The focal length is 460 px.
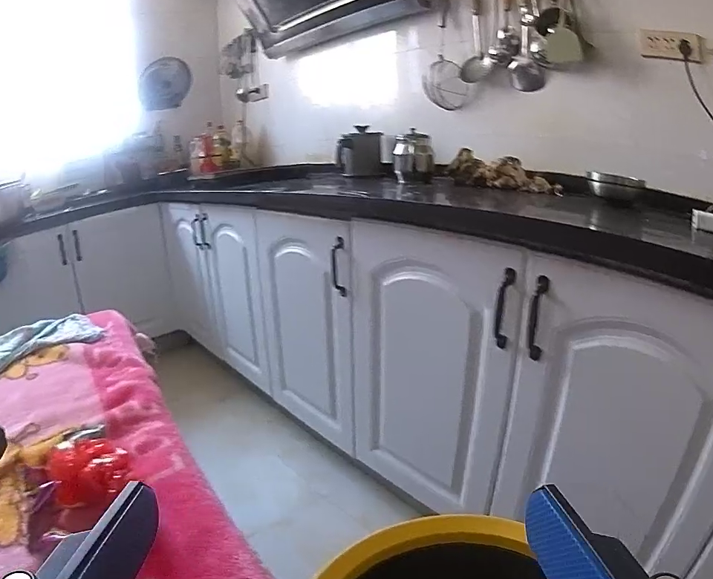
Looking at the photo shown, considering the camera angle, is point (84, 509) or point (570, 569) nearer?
point (570, 569)

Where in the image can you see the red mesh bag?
(85, 469)

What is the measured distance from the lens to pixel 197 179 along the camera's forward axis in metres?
1.585

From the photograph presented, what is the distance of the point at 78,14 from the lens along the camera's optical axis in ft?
5.786

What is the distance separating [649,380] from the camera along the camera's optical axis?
502 mm

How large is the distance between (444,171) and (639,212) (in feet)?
2.020

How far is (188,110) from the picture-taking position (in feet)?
7.448

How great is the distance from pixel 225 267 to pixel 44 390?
37.66 inches

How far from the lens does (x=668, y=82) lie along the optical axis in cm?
80.1

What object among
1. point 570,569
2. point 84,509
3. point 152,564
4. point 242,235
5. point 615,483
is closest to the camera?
point 570,569

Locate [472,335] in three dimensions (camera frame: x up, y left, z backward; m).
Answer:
(-0.073, -0.192, -0.735)

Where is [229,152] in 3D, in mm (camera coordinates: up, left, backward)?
(694, 617, -2135)

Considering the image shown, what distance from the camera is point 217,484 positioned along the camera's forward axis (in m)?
1.139

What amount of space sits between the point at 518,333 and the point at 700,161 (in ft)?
2.189

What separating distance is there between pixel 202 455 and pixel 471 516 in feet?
3.597

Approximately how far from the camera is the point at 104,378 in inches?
21.83

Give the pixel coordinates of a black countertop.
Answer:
[606,225]

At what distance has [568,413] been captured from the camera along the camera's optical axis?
0.611m

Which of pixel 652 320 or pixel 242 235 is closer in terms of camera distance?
pixel 652 320
